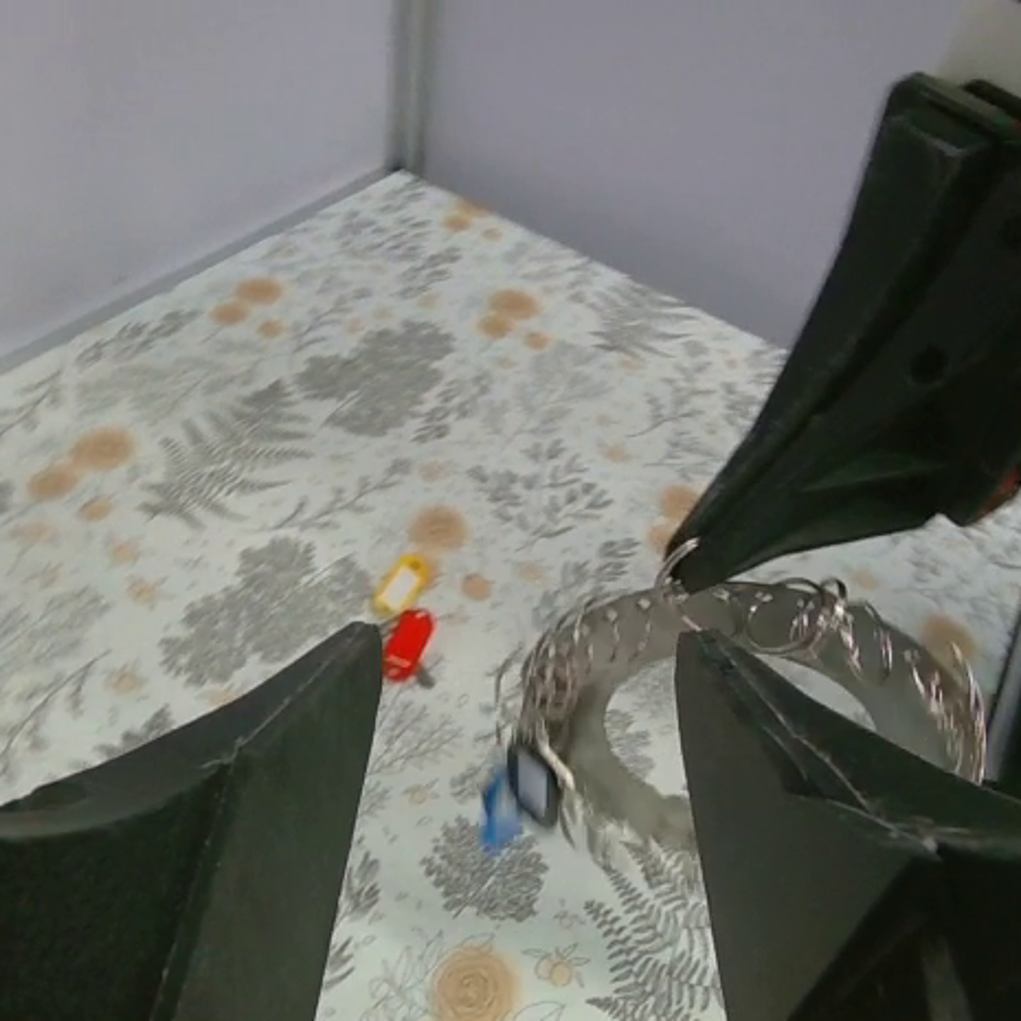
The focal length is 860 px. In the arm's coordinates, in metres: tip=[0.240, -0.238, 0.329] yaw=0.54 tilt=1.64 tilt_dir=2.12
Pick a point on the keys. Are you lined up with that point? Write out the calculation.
Keys: at (407, 640)
Where the gripper would land if it went straight down: below the picture
Gap right in the picture ≈ -0.032 m
Gap up in the picture ≈ 0.219 m
Picture right, in the arm's axes = (cos(yaw), sin(yaw)) = (cos(0.54), sin(0.54)) = (0.858, 0.514)
Picture up, in the arm's axes = (-sin(yaw), cos(yaw)) = (-0.514, 0.858)
Move = gap right · picture right + gap up · picture up = -0.032 · (0.858, 0.514) + 0.219 · (-0.514, 0.858) = (-0.140, 0.171) m
Goal = tip + move = (0.240, -0.238) + (-0.140, 0.171) = (0.100, -0.067) m
Distance to move = √((-0.140)² + 0.171²) = 0.221 m
Lined up (within 0.02 m)? 0.221 ≥ 0.02, so no
